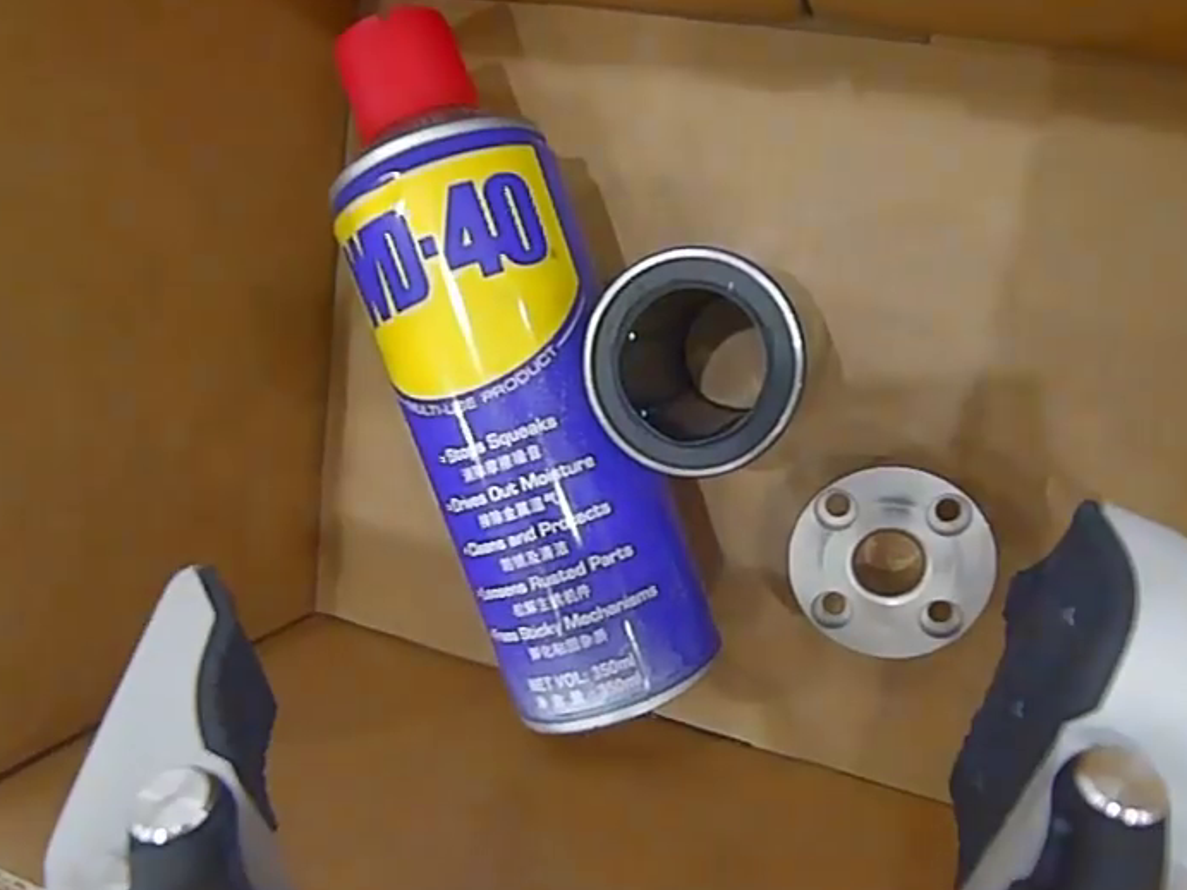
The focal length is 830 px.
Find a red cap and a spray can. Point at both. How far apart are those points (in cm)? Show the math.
Red cap: pixel (399, 62), depth ~ 19.5 cm
Spray can: pixel (459, 237), depth ~ 19.2 cm
Difference in the image plane ~ 4.7 cm
Depth difference = 19.5 - 19.2 = 0.3 cm
Straight-line distance = sqrt(difference in the image plane**2 + depth difference**2) = sqrt(4.7**2 + 0.3**2) = 4.7 cm
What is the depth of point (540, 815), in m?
0.229
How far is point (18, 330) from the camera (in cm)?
18.0
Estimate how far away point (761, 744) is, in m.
0.280
